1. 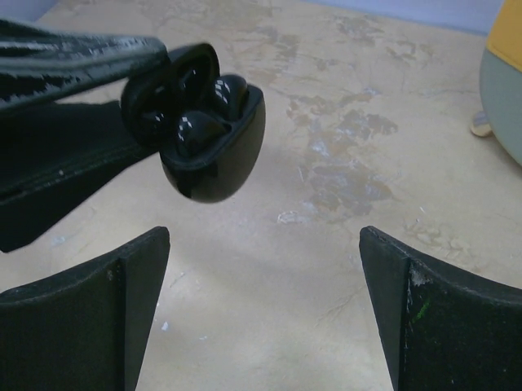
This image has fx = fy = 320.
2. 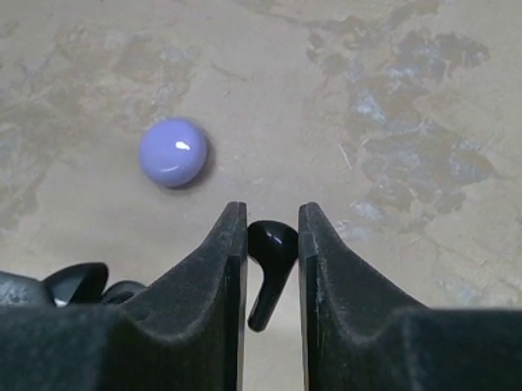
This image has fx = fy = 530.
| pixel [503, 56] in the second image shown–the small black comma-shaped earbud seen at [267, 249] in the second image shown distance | 27.8 cm |
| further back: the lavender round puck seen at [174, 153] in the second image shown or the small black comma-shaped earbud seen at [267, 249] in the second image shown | The lavender round puck |
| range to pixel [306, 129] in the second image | 36.9 cm |
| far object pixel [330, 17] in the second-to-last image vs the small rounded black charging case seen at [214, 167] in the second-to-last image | Pixel [330, 17] in the second-to-last image |
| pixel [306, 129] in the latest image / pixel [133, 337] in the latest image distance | 33.5 cm |
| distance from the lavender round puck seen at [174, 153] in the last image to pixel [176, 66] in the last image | 8.6 cm |
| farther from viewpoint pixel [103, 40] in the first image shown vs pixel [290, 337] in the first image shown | Pixel [290, 337] in the first image shown |
